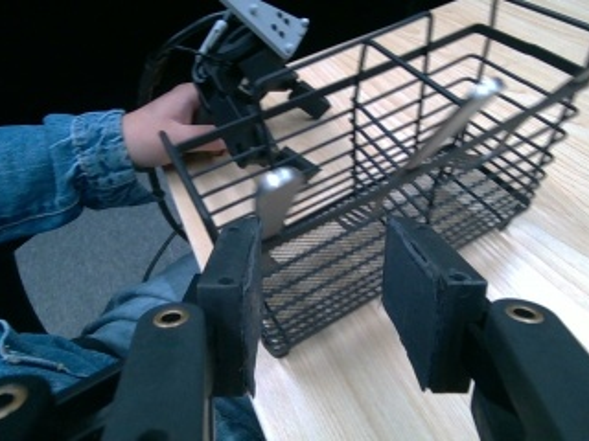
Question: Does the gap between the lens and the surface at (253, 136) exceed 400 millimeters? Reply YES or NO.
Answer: NO

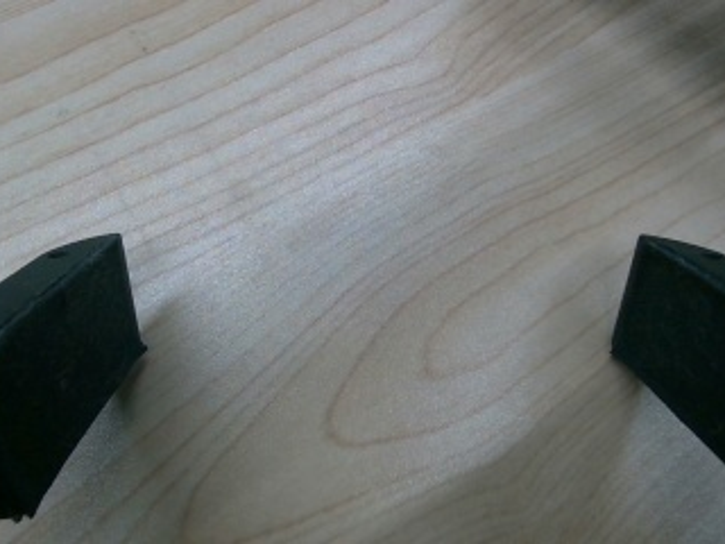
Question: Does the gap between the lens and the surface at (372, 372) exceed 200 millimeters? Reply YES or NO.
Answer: NO

